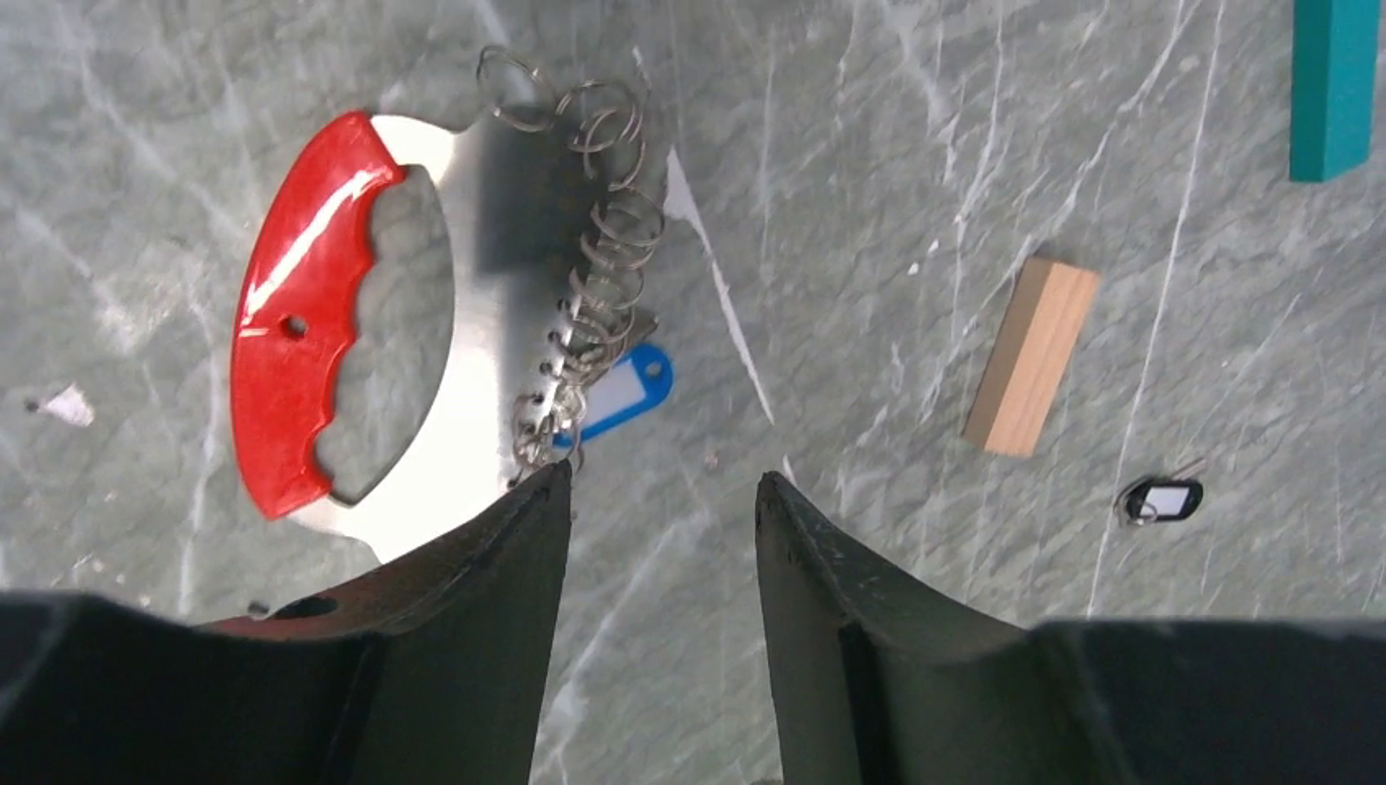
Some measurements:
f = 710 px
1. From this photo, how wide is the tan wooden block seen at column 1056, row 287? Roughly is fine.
about 1 inch
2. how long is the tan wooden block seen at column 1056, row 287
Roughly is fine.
about 3 inches
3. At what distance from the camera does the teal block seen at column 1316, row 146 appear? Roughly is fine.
about 11 inches
